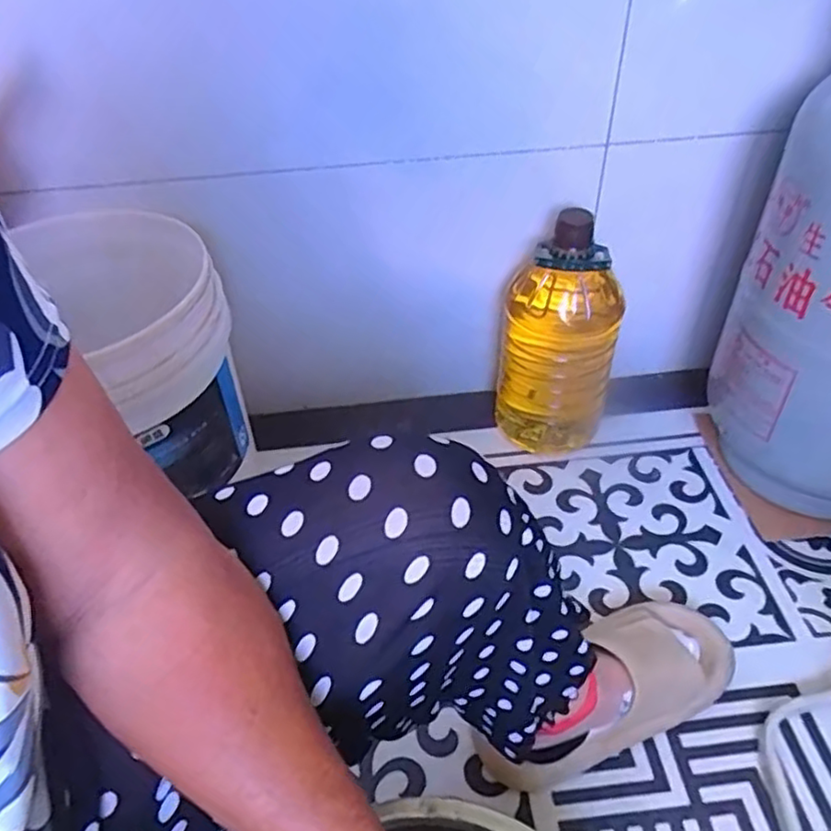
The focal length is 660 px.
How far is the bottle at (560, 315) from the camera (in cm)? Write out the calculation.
Edge pixels: (585, 208), (532, 453)
Real size ≈ 34.6 cm
Apparent size = √((585 − 532)² + (453 − 208)²) = 251 px
Distance = focal length × real size ÷ apparent size = 660 × 34.6 ÷ 251 = 91.0 cm
